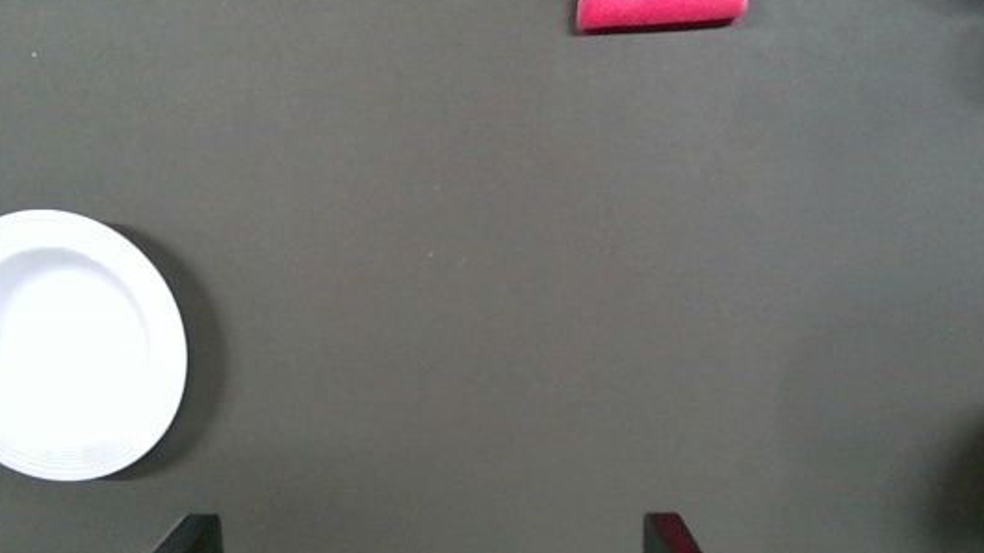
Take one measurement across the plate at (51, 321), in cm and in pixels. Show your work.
Actual size ≈ 22.1 cm
Opposite edges: (54, 210), (54, 479)
Apparent size = 479 − 210 = 269 px
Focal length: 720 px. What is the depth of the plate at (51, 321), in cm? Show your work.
Distance = focal length × actual size ÷ apparent size = 720 × 22.1 ÷ 269 = 59.2 cm
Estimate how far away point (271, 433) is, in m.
0.602
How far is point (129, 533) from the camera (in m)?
0.626
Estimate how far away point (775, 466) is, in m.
0.572
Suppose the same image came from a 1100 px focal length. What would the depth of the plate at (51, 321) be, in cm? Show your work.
Distance = focal length × actual size ÷ apparent size = 1100 × 22.1 ÷ 269 = 90.4 cm
